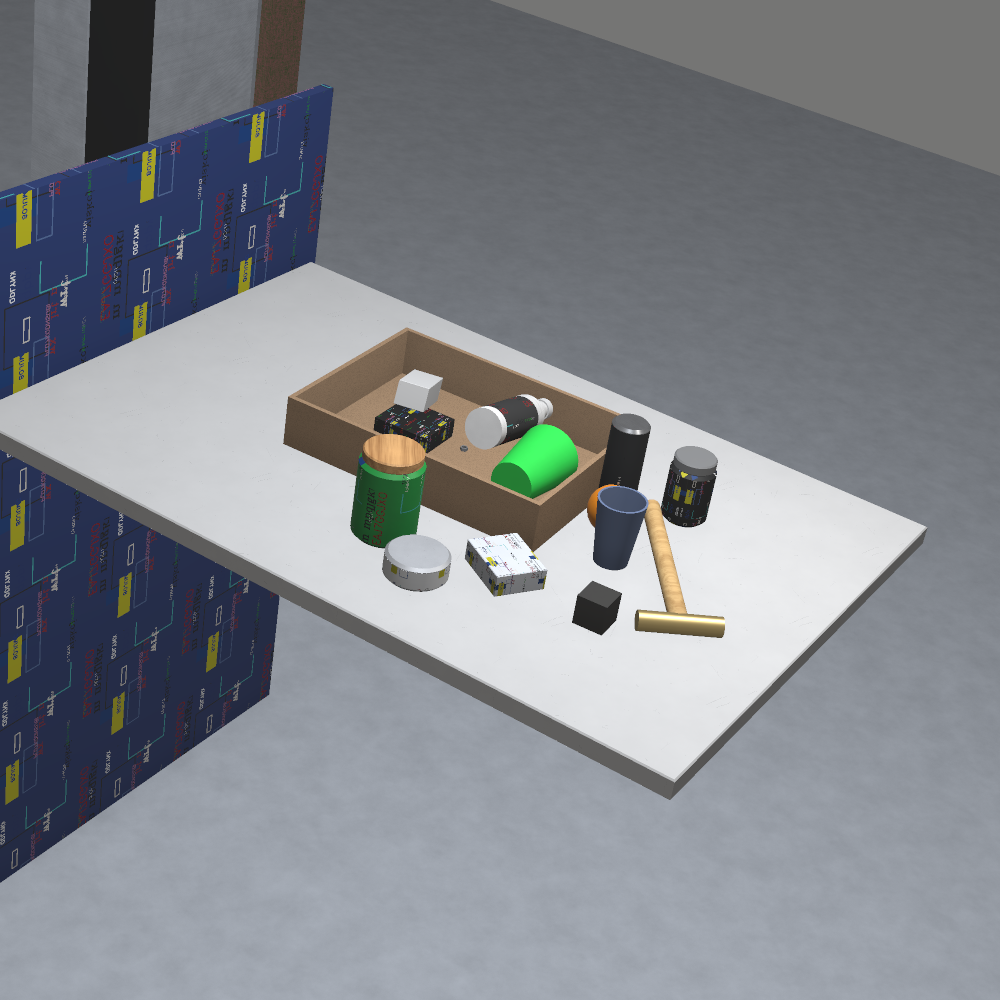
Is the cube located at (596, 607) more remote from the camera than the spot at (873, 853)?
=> Nope.
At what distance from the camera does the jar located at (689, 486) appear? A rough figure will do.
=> 9 feet.
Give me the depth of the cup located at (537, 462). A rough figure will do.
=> 8 feet.
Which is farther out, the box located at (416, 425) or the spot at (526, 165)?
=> The spot at (526, 165).
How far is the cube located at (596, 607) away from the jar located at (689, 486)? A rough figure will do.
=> 1 foot.
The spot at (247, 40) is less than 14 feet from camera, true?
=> Nope.
